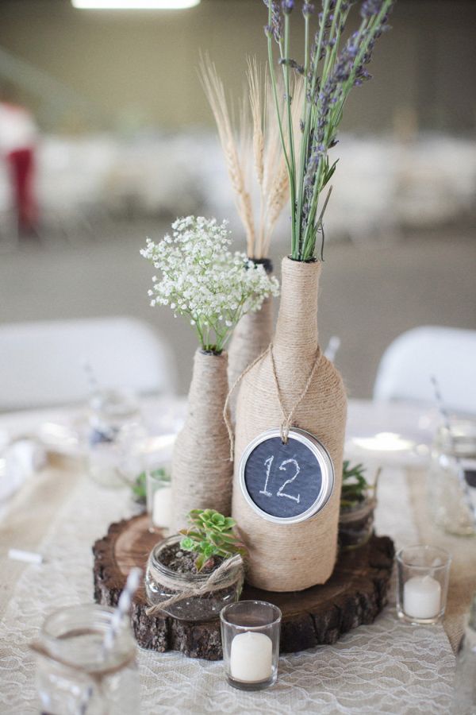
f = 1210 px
Input: I'd like to know the width of the round chalkboard tag at column 286, row 476. I need it in m. Digits only.
Output: 0.081
Input: The glass votive holder at column 251, row 643, length end to end, in m? Digits only.
Output: 0.071
Input: Edge to edge, how wide is the glass votive holder at column 251, row 643, in m? Digits only.
Output: 0.046
Input: closer to camera: the striped paper straw at column 122, row 608 or the twine wrapped vase at column 313, row 415?
Output: striped paper straw
Input: Tell me the width of the twine wrapped vase at column 313, row 415 in the real world. I need it in m. Digits only.
Output: 0.089
Input: Say the depth of the round chalkboard tag at column 286, row 476. I need it in m. Digits only.
Output: 1.022
